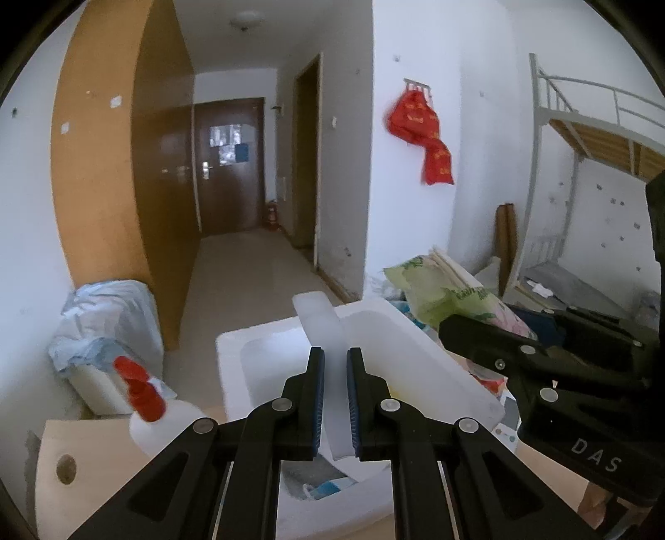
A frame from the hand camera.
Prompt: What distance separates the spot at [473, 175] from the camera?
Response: That's 1555 millimeters.

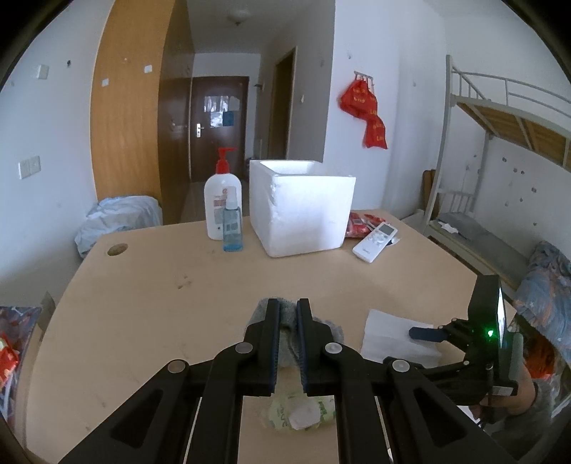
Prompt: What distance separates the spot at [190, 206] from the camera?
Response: That's 2647 millimeters.

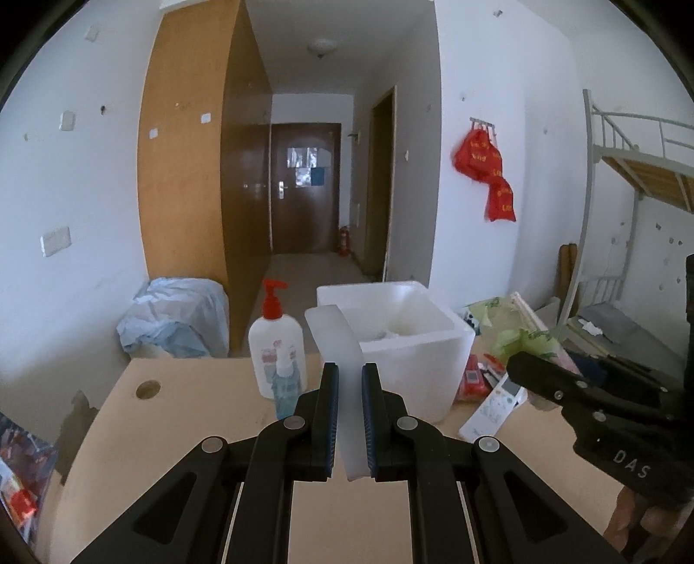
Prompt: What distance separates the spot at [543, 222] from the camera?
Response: That's 1613 millimeters.

